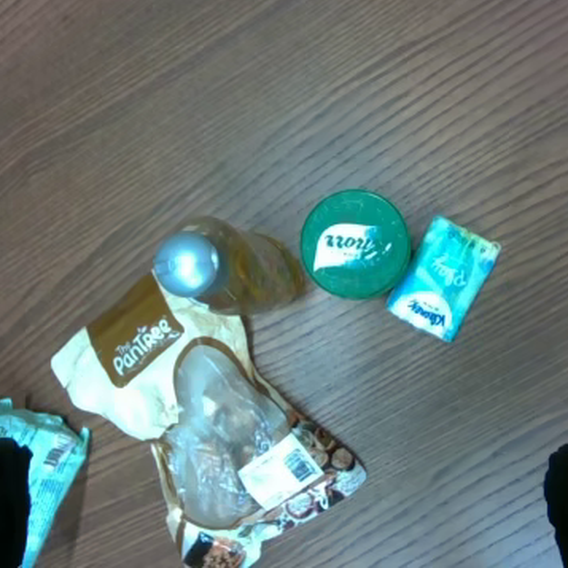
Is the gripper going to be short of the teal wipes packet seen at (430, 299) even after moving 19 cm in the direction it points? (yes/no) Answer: Yes.
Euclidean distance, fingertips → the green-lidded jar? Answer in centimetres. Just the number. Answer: 21.4
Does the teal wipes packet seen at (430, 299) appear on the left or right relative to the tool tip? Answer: right
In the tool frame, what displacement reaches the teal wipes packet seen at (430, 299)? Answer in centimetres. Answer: right by 8.6, down by 8.7 and forward by 24.3
